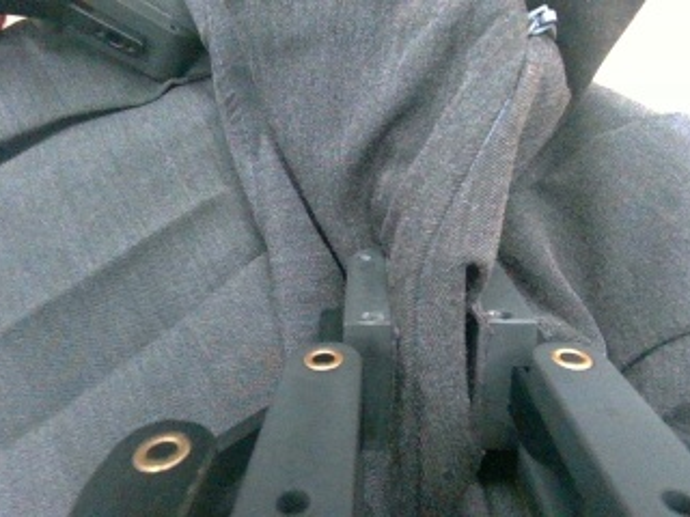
How far off is the point at (287, 429) from whoever took this picture? No need to be exact. -> 2 inches from the camera.
How much more remote from the camera is the garment at (428, 324) than the point at (290, 446)? No need to be exact. -> Roughly 1 inch.
does the point at (249, 436) exceed 1 inch in distance from the camera -> yep
Tell me the distance from the viewpoint to the point at (305, 459). No need to be exact. -> Depth: 2 inches.
Does the point at (507, 324) sit beyond the 1.8 inches mark from the camera? -> yep
Say whether the point at (453, 283) is located less than 6 inches from the camera that shot this. -> yep
